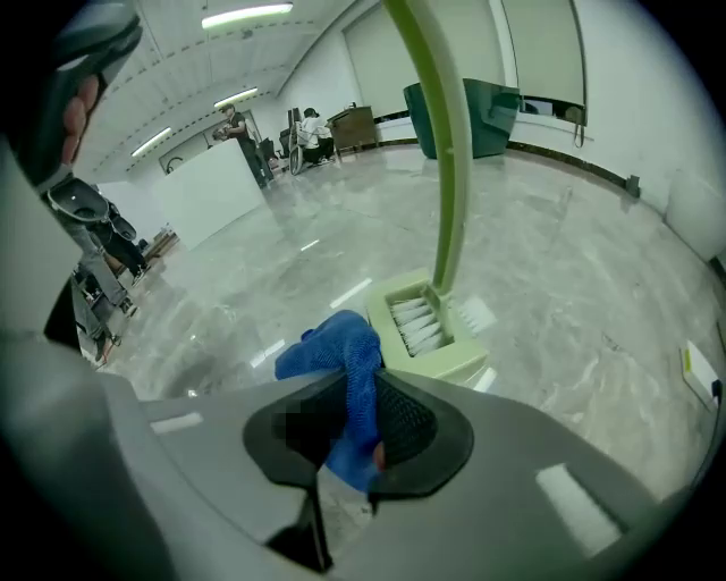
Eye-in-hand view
**Question:** Please tell me the depth of the point at (301, 174) as seen from the camera.
**Answer:** Depth: 200.3 cm.

**Question:** From the camera, how far is the point at (238, 268)?
**Answer:** Around 48.5 cm.

**Question:** the depth at the point at (286, 243)?
**Answer:** I'd say 51.2 cm.

**Question:** Is the point at (242, 331) at a shallower depth than the point at (499, 163)? Write 1 for yes and 0 for no.
**Answer:** 1

